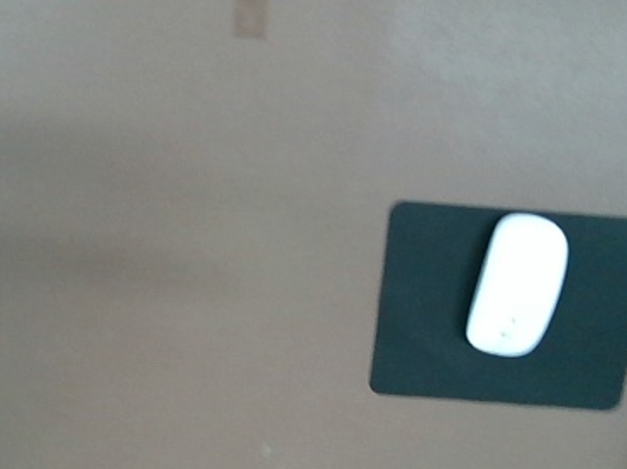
Q1. Tell me the actual length of the mouse. Measure in mm.
A1. About 114 millimeters

Q2. Edge to edge, how wide is the mouse? Measure in mm.
A2. About 63 millimeters

